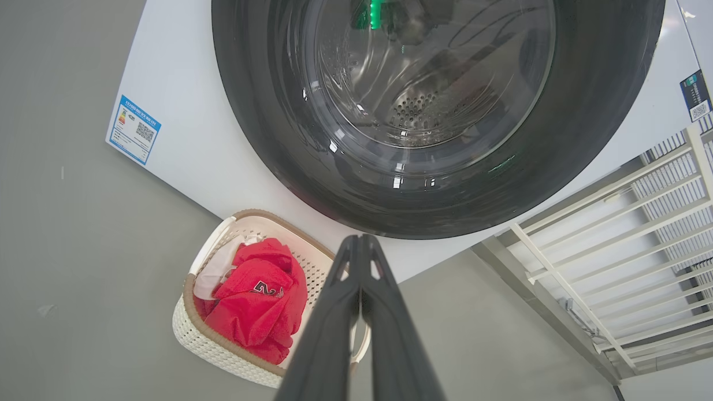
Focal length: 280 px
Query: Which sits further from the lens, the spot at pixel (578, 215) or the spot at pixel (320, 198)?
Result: the spot at pixel (578, 215)
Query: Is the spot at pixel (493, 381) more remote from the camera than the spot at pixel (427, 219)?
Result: yes
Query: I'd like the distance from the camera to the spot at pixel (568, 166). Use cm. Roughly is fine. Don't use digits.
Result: thirty-five centimetres
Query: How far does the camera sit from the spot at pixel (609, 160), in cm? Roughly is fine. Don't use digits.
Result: thirty-eight centimetres
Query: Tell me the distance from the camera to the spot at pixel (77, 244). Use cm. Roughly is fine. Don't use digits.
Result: thirty-nine centimetres
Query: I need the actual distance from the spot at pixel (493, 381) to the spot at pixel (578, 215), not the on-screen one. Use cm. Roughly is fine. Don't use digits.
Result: ninety-nine centimetres
